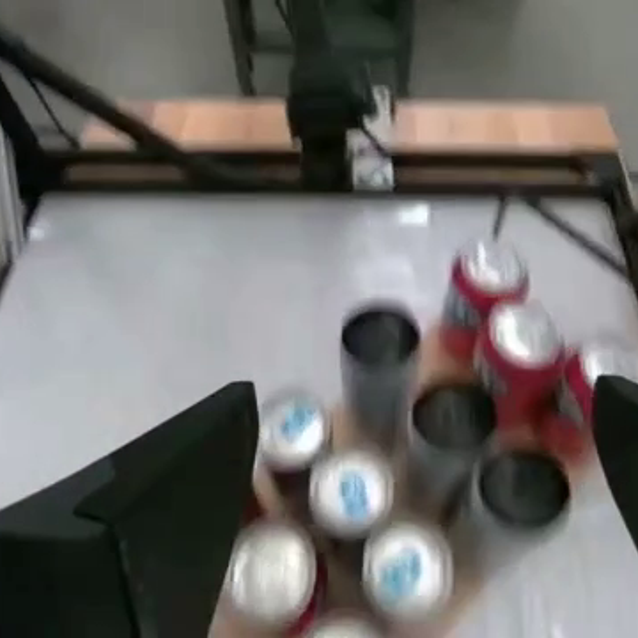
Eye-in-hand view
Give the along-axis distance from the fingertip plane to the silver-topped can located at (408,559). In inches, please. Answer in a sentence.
The forward offset of the silver-topped can located at (408,559) from the gripper's fingertips along the approach axis is 6.7 in.

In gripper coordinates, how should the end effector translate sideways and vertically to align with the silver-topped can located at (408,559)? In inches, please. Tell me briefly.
Move 0.5 in to the right and 7.7 in down.

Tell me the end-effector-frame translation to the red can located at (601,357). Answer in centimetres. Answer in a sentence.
It's 15.9 cm to the right, 11.8 cm down and 29.0 cm forward in the gripper's frame.

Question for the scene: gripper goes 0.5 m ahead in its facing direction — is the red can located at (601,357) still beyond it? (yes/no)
No

